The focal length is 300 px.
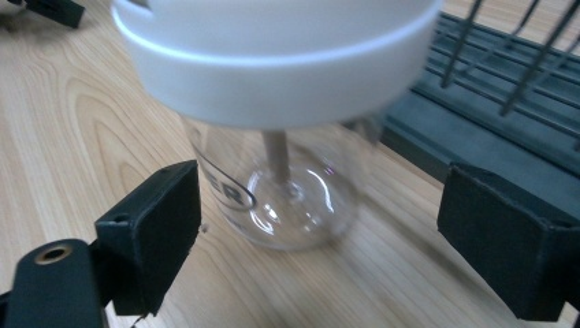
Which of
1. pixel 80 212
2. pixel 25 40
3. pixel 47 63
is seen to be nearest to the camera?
pixel 80 212

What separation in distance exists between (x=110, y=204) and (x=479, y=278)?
7.14 inches

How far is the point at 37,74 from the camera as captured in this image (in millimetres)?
242

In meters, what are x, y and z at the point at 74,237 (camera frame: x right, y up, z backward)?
(-0.106, -0.036, -0.146)

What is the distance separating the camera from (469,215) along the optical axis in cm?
8.0

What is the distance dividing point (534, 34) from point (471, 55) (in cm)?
12.9

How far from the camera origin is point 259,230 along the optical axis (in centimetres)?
11.8

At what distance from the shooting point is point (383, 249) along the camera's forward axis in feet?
0.45

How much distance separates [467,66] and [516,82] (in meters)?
0.03

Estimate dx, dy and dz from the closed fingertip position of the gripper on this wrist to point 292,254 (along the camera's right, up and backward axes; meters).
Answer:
(-0.008, -0.035, -0.023)

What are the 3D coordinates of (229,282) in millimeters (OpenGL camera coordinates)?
(-26, -52, -129)

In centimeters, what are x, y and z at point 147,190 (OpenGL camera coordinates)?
(-3.5, -0.7, -7.2)

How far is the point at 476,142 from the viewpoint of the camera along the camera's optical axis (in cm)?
15.0

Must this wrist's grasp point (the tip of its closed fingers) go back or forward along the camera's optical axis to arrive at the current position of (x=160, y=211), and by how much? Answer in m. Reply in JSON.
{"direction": "back", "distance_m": 0.043}

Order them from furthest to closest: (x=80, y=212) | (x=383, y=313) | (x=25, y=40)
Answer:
(x=25, y=40), (x=80, y=212), (x=383, y=313)

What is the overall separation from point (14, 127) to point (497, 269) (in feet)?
0.90

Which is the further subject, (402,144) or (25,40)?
(25,40)

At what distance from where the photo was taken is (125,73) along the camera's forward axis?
0.783 feet

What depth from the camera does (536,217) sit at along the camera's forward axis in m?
0.06

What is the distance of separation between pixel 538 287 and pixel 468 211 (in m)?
0.02

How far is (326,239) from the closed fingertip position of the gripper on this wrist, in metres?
0.04

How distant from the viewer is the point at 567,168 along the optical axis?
0.13 metres

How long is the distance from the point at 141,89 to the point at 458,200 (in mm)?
222

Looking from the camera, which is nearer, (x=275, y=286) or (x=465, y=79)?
(x=275, y=286)

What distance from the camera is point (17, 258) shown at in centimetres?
13.7

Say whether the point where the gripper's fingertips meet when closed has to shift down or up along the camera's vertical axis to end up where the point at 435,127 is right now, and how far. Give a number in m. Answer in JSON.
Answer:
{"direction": "up", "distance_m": 0.026}

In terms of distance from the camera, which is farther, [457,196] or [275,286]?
[275,286]
